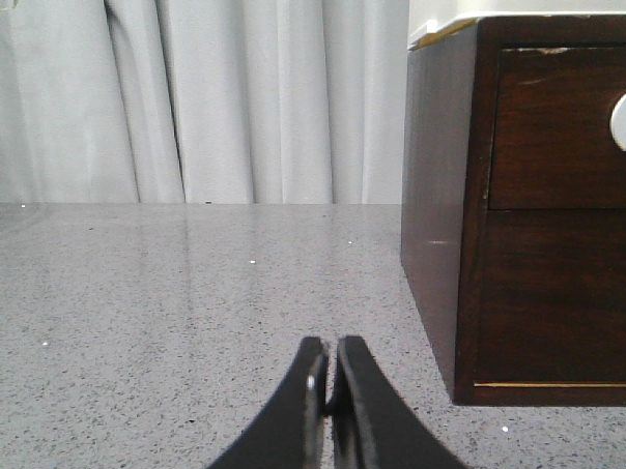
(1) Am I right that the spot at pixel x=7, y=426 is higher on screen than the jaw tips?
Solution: No.
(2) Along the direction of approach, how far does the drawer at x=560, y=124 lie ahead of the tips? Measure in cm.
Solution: 16 cm.
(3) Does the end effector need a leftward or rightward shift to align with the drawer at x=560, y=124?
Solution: Right.
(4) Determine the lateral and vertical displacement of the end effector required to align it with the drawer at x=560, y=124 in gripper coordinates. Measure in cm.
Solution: Right by 11 cm, up by 3 cm.
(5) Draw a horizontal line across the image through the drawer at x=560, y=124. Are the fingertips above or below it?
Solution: Below.
